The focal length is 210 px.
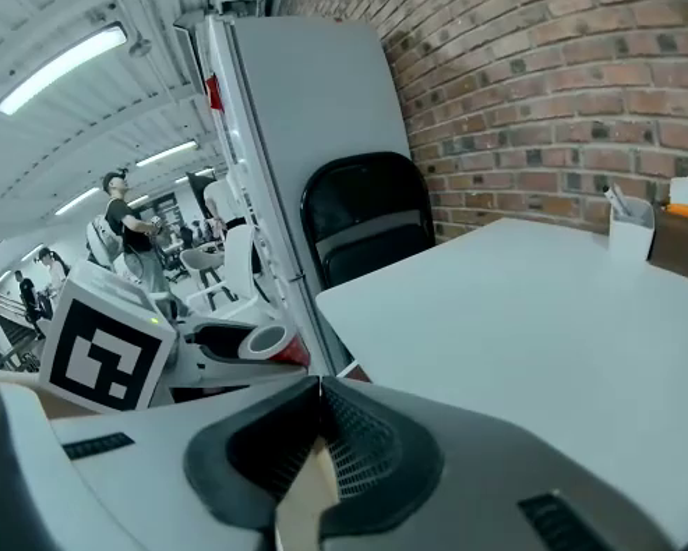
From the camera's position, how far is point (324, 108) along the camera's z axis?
518mm

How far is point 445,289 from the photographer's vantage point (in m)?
0.319

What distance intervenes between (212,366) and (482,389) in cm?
23.3

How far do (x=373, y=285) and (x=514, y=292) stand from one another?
22.6 cm

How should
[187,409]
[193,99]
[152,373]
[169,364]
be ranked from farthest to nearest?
[193,99] > [169,364] > [152,373] > [187,409]

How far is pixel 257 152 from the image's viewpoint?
480 mm

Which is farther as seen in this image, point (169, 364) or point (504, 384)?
point (504, 384)

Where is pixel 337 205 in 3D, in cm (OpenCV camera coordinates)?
(-1.8, -19.4, 56.9)

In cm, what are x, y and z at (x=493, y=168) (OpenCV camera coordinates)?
(44.4, -31.1, 52.0)

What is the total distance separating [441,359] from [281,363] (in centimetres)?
16.8

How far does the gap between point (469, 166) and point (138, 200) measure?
4.846m

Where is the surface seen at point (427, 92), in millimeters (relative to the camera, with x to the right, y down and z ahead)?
(300, -620, 569)

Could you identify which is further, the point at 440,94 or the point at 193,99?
the point at 193,99

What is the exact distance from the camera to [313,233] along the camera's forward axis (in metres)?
0.566

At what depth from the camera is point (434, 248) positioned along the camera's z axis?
18.05 inches

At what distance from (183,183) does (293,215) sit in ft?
13.242

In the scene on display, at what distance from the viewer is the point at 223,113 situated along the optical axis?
1.946 ft

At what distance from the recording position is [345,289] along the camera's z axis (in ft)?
1.244

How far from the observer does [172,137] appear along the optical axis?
2.584m

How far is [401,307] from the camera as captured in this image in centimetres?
30.6

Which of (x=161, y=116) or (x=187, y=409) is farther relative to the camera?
(x=161, y=116)

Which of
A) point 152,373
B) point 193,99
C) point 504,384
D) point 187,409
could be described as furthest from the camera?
point 193,99

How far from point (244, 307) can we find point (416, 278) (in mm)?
772
